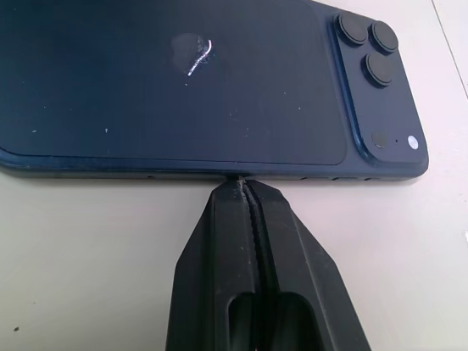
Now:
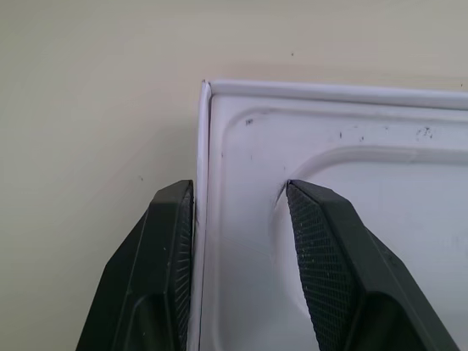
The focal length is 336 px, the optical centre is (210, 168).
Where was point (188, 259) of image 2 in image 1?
on the gripper
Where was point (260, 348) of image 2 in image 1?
out of view
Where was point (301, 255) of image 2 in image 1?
on the gripper
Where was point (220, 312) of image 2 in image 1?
out of view
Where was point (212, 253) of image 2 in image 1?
out of view
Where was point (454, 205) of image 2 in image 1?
out of view
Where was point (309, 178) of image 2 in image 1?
out of view
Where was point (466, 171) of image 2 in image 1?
out of view
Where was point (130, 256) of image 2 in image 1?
on the gripper
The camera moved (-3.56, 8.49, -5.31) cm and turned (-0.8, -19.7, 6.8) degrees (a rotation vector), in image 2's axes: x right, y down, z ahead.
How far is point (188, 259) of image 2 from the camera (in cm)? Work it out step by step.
Match in image 1: it moves with the camera, so can't triangulate
Estimated depth ≈ 7.7 cm
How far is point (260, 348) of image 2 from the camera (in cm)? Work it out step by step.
Match in image 1: out of view, so can't triangulate
Estimated depth ≈ 9.1 cm
